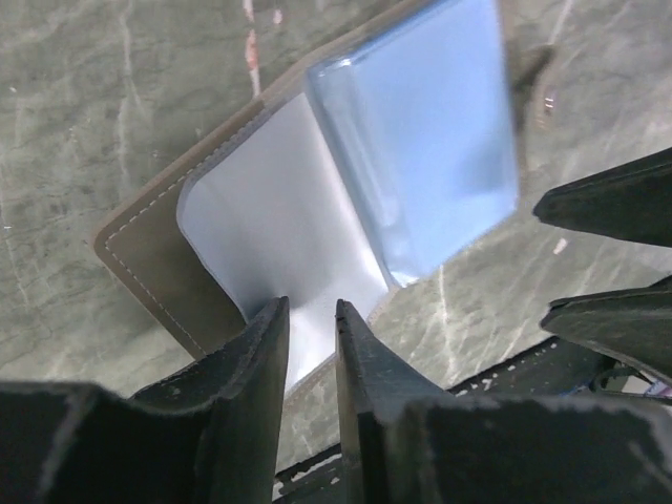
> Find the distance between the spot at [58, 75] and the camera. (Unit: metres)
0.108 metres
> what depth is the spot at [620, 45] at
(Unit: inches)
8.2 inches
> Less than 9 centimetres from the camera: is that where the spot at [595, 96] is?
No
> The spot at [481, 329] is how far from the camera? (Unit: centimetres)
25.2 centimetres
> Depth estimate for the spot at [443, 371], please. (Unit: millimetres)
251 millimetres
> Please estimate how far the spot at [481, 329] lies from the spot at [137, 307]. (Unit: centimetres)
18.2 centimetres
